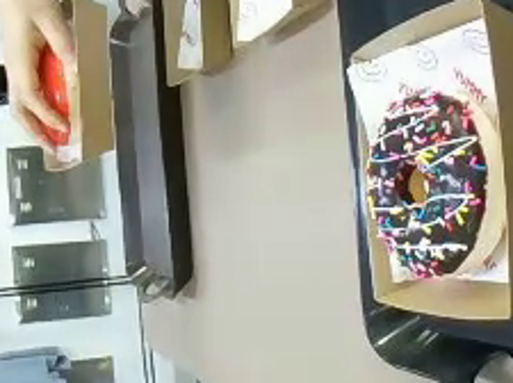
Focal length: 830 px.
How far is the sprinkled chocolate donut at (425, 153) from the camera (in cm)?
40.6
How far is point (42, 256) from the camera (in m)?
4.510
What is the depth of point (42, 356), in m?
4.367
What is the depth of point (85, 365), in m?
4.528
